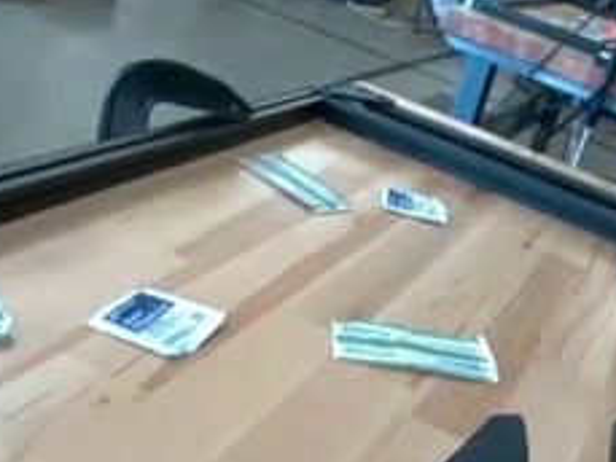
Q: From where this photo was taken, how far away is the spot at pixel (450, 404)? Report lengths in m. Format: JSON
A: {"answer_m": 0.431}
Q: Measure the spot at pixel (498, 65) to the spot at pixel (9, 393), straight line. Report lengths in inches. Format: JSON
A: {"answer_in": 45.0}
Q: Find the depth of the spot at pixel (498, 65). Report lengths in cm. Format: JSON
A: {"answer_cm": 138.4}
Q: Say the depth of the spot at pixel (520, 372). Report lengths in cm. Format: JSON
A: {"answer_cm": 47.8}
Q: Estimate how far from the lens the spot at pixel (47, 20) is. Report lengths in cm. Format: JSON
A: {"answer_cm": 444.1}
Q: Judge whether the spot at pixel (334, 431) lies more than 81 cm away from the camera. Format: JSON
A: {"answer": false}
